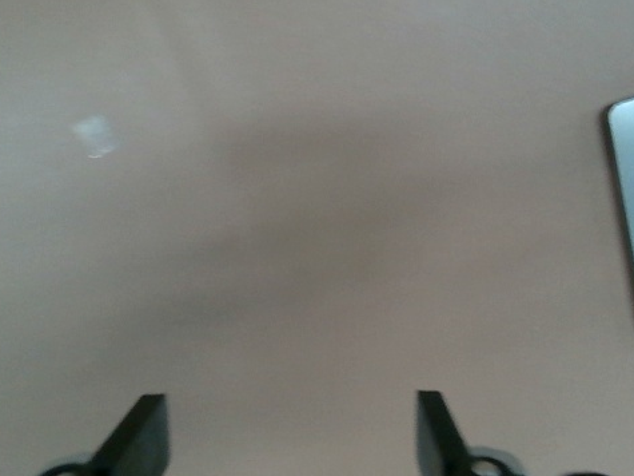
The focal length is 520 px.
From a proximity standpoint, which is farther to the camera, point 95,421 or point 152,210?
point 95,421

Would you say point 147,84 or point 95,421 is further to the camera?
point 95,421

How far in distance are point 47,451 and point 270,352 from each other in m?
0.268

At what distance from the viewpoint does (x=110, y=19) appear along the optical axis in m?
0.383

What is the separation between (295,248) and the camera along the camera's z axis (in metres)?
0.431

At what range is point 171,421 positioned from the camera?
1.662ft

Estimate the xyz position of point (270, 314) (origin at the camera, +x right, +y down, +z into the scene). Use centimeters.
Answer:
(-4.0, 6.6, 45.5)

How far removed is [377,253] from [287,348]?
12.0cm

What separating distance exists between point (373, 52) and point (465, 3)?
72 mm

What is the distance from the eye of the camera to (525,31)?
1.164 ft

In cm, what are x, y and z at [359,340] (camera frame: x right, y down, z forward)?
(3.7, 8.8, 45.4)

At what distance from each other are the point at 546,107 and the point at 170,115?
28.6 centimetres

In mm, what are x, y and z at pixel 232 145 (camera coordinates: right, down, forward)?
(-66, -73, 407)

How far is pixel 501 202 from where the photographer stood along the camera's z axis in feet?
1.309

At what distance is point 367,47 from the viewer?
37.0cm

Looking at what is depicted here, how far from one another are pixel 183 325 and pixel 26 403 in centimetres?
19.4

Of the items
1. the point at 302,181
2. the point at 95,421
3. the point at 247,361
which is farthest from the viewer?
the point at 95,421

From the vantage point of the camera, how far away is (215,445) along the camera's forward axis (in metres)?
0.511

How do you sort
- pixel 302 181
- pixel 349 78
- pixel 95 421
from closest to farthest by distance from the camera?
pixel 349 78, pixel 302 181, pixel 95 421

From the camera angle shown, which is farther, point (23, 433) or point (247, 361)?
point (23, 433)

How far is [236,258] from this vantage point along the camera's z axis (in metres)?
0.440

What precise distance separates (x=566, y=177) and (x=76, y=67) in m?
0.387

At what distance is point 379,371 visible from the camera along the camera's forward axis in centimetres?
46.2
